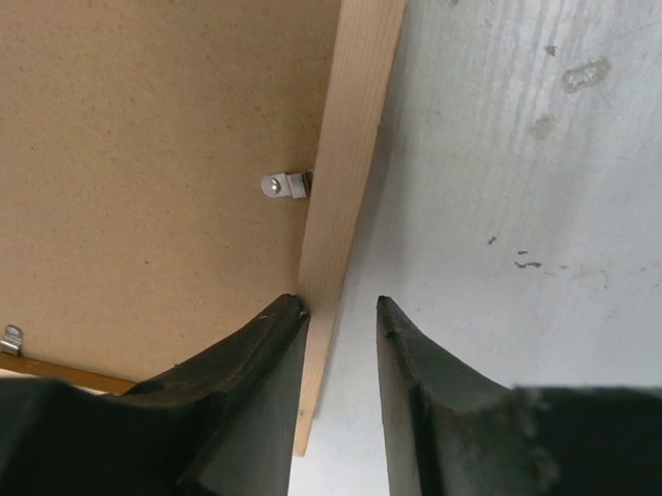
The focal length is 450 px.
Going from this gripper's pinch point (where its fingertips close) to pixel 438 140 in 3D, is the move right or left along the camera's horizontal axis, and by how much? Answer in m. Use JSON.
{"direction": "right", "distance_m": 0.030}

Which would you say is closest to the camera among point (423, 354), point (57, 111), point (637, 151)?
point (423, 354)

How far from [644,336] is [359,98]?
13.7 centimetres

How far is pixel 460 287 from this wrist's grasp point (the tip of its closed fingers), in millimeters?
47

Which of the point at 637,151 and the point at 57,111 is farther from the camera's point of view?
the point at 57,111

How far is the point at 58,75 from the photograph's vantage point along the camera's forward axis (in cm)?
14.0

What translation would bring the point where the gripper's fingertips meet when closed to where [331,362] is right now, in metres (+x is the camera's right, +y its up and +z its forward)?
(-0.002, -0.030, 0.042)

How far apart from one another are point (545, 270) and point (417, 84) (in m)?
0.078

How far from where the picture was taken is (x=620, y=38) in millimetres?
112

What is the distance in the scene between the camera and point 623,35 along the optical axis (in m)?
0.112

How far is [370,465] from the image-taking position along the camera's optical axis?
0.227 meters

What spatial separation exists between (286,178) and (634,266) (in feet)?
0.393

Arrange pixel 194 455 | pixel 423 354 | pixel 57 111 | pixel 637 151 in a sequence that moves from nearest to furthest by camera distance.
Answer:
pixel 194 455, pixel 423 354, pixel 637 151, pixel 57 111

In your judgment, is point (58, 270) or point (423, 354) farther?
point (58, 270)

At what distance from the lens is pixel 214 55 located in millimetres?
128

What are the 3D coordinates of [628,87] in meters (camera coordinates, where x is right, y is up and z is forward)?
(0.081, 0.044, 0.118)

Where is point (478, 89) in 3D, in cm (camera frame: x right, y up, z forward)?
(4.2, 4.5, 12.4)

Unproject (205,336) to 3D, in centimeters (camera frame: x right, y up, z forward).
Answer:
(-5.1, -3.6, 18.5)

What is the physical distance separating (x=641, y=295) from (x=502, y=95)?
0.089m

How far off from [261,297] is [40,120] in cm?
9.3

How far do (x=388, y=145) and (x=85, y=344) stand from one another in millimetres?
159

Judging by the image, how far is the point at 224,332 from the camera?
0.182 meters

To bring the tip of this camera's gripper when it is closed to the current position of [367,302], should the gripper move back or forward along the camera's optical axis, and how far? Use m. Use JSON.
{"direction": "forward", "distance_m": 0.022}

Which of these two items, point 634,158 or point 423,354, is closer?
point 423,354

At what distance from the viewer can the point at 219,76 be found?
13.1 centimetres

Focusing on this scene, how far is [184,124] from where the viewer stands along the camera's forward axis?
0.140 metres

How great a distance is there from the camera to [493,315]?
16.5 cm
